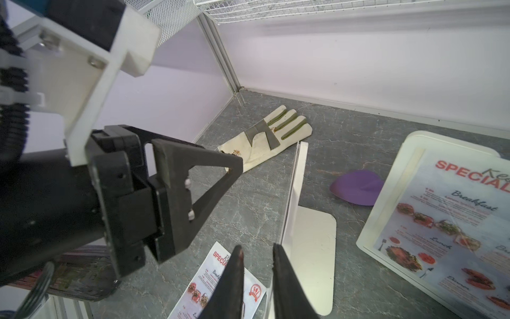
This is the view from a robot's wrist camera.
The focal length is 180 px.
(1) With depth measured from the camera, does `depth(the white DIM SUM INN menu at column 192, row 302) < depth(the canvas glove)` hold?
[A] yes
[B] no
Solution: A
(2) Towing the canvas glove and the white DIM SUM INN menu away from the lens together, is the canvas glove the trailing one?
[A] yes
[B] no
Solution: B
(3) Which edge should a side-to-side scan start from, left or right, if the white DIM SUM INN menu is meant to come ahead of the canvas glove?
[A] right
[B] left
Solution: B
(4) If the white DIM SUM INN menu tows the canvas glove behind it, which way is the pair heading in the image, left or right?
[A] left
[B] right
Solution: A
